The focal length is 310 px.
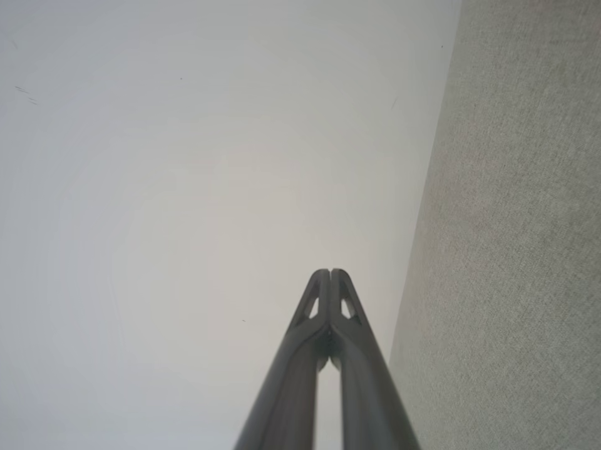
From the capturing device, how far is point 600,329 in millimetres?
119

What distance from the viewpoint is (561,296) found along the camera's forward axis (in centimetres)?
14.1

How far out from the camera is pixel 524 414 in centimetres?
16.0

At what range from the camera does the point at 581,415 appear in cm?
12.4

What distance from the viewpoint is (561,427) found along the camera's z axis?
5.28 inches

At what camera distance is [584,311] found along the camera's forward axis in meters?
0.13

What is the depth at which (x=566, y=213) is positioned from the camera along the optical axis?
14.3cm
